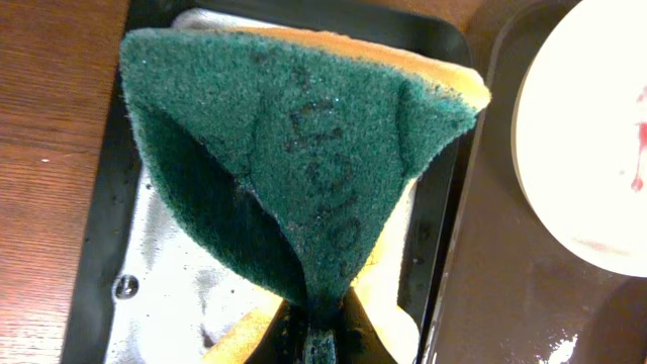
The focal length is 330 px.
What's the camera depth reading for the brown tray at 505,283? [centimeters]
22.3 cm
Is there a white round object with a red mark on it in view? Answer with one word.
Yes
Compute the depth of the small black tray at 152,273 in camera coordinates. [centimeters]
20.7 cm
What distance is the spot at pixel 433,247 from the camera at? [centimeters]
20.5 cm
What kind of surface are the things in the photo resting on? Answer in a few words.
A brown wooden surface
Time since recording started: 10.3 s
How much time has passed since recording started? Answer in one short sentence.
10.3 s have passed since recording started.
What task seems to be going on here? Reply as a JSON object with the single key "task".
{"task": "holding a green cloth over a tray"}
